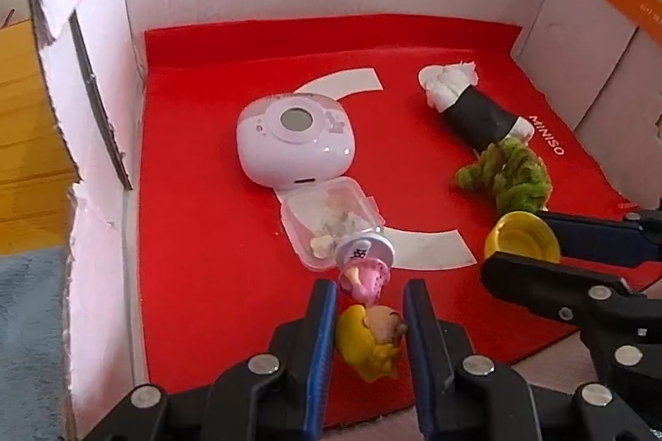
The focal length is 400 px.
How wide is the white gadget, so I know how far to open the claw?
4.9 cm.

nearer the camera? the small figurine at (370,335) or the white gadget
The small figurine.

